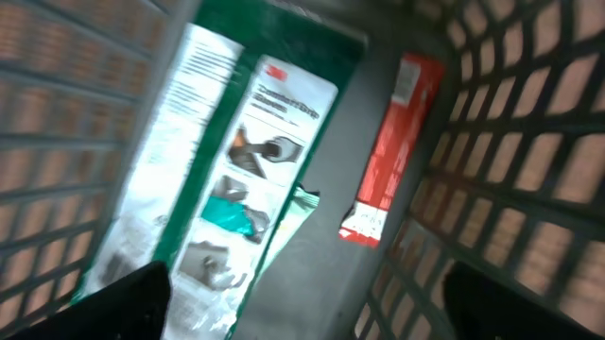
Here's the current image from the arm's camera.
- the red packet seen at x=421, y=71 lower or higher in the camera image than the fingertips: higher
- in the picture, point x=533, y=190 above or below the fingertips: above
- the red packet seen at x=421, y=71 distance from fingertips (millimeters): 200
